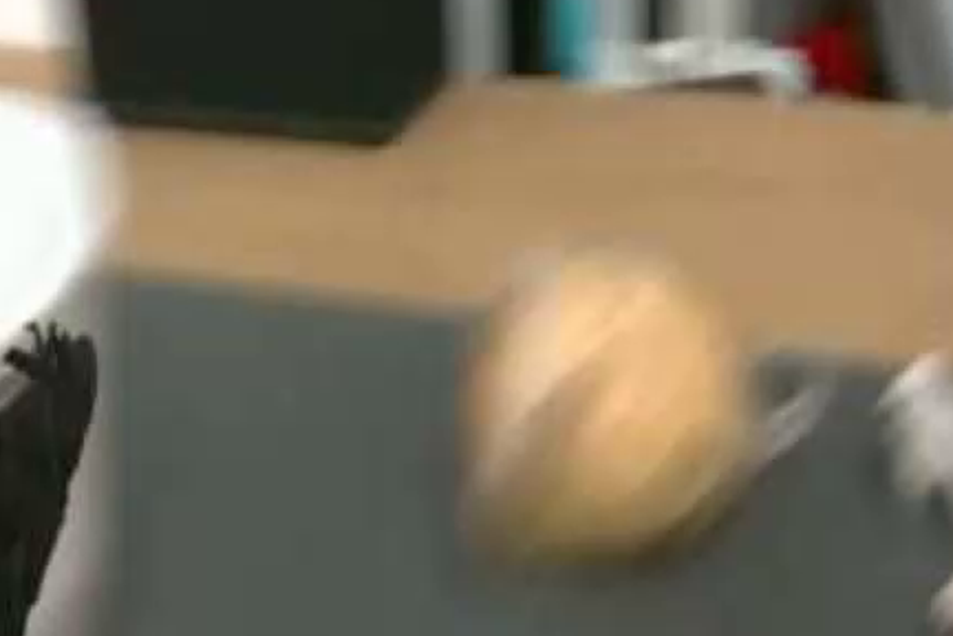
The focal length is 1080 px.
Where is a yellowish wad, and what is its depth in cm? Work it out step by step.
Position in the image: (605, 407)
Edge pixels: (464, 406), (759, 406)
Apparent size = 759 - 464 = 295 px
Actual size ≈ 8.5 cm
Depth = focal length * actual size / apparent size = 1080 * 8.5 / 295 = 31.1 cm
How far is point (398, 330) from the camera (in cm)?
42.4
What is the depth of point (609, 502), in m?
0.30
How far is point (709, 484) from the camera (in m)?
0.30
